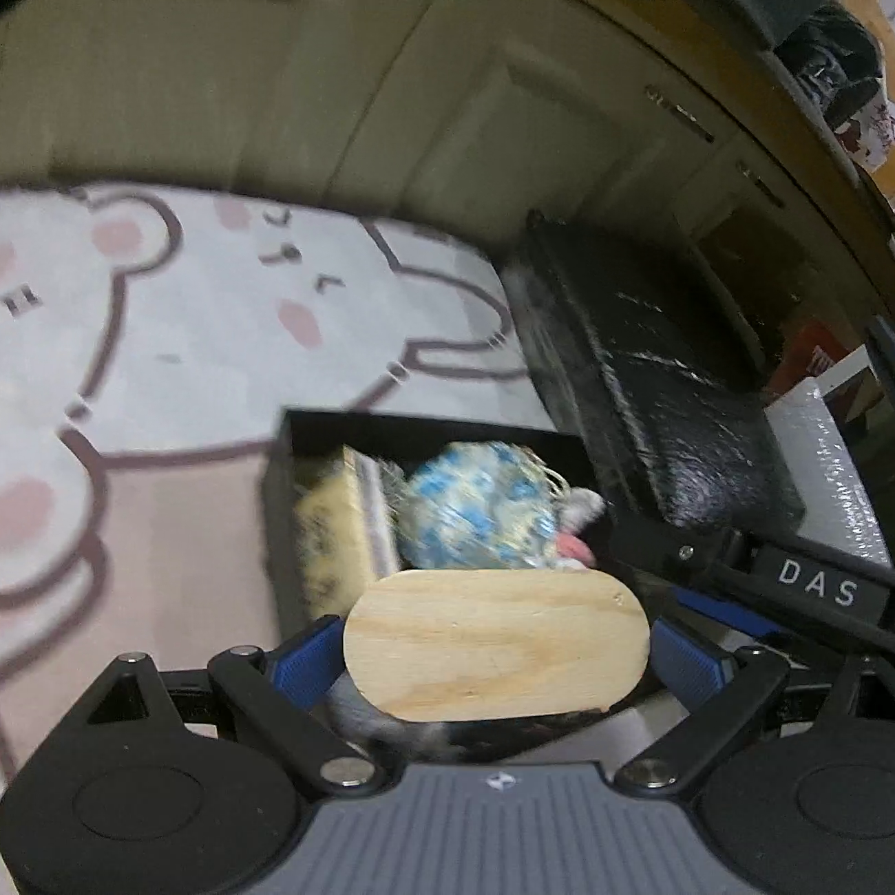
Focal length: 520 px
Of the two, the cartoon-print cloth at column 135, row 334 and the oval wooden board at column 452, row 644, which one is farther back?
The cartoon-print cloth.
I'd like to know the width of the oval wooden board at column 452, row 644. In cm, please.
4.0 cm.
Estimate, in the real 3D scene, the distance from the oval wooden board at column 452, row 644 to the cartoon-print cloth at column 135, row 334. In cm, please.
29.9 cm.
